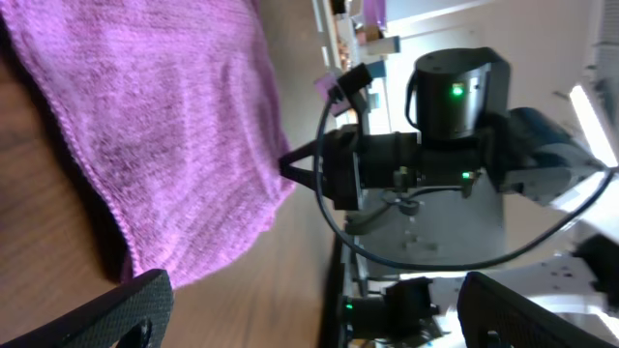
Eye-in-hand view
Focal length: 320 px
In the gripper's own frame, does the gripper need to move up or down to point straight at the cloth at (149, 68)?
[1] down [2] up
2
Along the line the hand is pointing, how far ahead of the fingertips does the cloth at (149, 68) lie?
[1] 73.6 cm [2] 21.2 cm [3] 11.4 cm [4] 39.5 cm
3
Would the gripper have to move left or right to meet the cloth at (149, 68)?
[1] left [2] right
1
